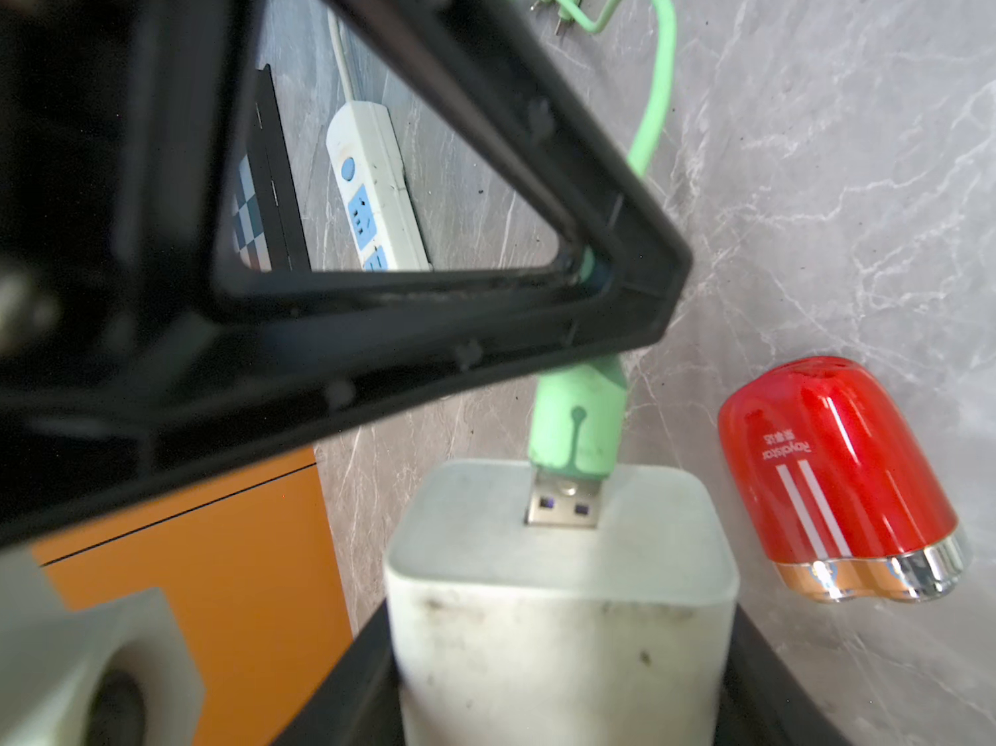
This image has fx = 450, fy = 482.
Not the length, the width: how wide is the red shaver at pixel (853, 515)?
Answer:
5.3cm.
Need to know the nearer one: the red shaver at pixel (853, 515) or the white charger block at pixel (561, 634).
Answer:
The white charger block.
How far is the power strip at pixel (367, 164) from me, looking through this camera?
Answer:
29.6cm.
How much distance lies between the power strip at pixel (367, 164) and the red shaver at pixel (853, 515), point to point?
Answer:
31.2cm.
